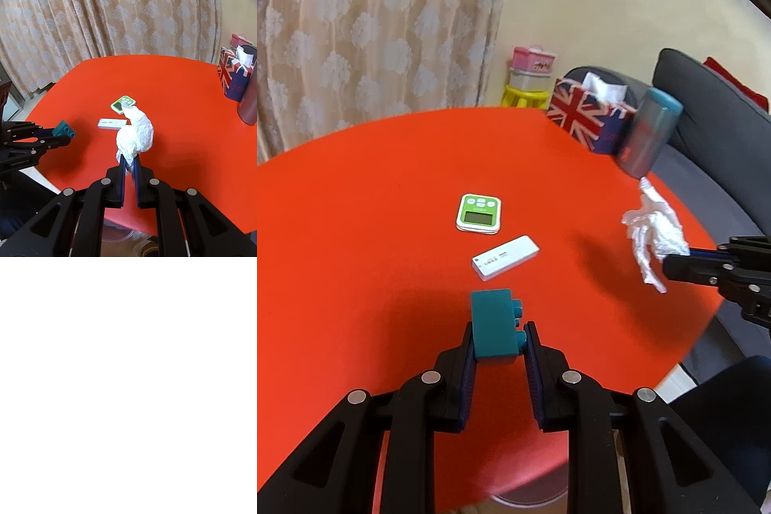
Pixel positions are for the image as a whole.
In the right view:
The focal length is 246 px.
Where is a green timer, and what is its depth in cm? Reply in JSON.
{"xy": [479, 213], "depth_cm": 23.0}
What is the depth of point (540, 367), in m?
0.08
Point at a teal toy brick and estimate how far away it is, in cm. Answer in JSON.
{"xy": [495, 321], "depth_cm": 10.6}
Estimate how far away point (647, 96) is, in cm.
25.3
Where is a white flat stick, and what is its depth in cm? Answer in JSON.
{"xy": [504, 257], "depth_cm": 20.3}
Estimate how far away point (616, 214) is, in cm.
28.1
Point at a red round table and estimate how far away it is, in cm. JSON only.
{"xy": [338, 239], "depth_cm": 19.7}
